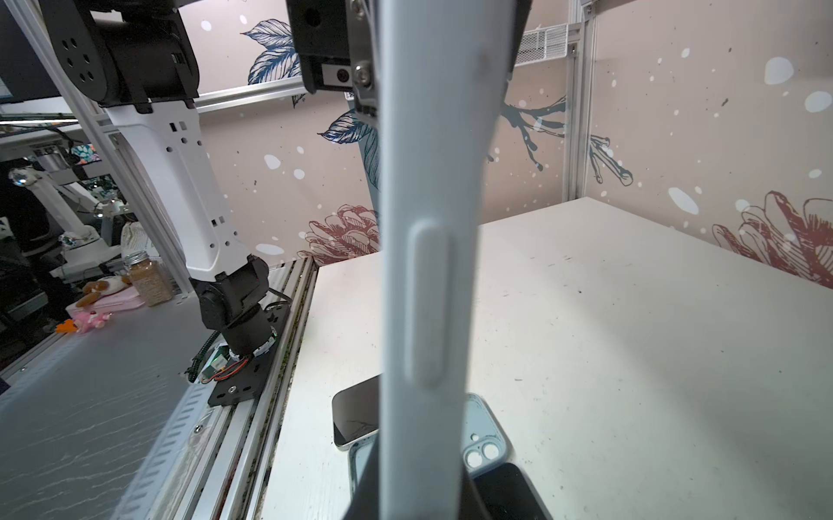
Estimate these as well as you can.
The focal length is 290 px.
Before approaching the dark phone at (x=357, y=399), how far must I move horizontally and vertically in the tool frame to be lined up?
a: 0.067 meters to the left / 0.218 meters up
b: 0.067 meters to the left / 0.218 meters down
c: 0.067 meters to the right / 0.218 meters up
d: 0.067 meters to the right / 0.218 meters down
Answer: b
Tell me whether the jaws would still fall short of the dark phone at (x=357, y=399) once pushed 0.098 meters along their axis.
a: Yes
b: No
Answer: a
